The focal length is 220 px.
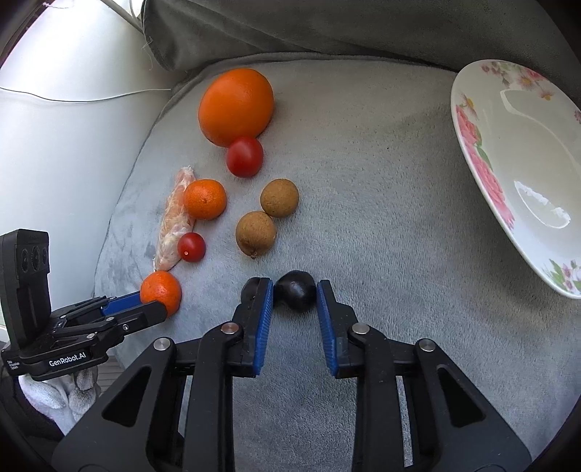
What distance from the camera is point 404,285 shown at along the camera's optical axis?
108mm

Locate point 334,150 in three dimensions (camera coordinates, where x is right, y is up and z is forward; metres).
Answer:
(0.030, 0.056, 0.149)

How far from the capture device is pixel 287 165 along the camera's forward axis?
0.163 m

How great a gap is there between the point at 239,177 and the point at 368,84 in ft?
0.447

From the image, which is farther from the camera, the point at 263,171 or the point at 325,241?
the point at 263,171

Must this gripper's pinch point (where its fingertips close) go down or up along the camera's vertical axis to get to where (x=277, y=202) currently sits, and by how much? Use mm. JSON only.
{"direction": "up", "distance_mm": 53}

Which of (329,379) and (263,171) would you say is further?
(263,171)

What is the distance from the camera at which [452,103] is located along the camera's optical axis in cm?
9.0

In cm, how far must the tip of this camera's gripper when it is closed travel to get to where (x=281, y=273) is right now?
1.6

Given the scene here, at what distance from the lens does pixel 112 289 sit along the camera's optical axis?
0.231m

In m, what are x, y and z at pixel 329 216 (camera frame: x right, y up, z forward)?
(0.023, 0.008, 0.137)

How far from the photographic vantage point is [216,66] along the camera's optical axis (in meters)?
0.266

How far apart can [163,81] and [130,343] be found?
1.376 feet

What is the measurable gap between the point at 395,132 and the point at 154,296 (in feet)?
0.722

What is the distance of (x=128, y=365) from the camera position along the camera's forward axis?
0.182 meters

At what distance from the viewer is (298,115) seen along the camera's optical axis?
174 mm

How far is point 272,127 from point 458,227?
16.3 cm

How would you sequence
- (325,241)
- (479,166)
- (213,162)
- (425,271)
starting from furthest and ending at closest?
(213,162), (325,241), (425,271), (479,166)

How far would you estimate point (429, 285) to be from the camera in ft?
0.332

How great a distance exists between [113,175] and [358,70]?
0.399 m

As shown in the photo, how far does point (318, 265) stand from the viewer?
0.132 meters

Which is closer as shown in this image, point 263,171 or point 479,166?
point 479,166

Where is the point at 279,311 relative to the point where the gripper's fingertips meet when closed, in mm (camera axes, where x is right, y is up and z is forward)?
(-9, -14, 3)

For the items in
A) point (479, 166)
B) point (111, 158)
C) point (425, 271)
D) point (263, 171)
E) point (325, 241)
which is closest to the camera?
point (479, 166)

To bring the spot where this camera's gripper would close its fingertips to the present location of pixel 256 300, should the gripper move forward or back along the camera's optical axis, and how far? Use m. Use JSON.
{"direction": "back", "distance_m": 0.030}

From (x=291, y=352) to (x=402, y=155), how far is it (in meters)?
0.142

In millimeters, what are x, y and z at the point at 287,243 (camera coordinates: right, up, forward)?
(-3, -9, 145)
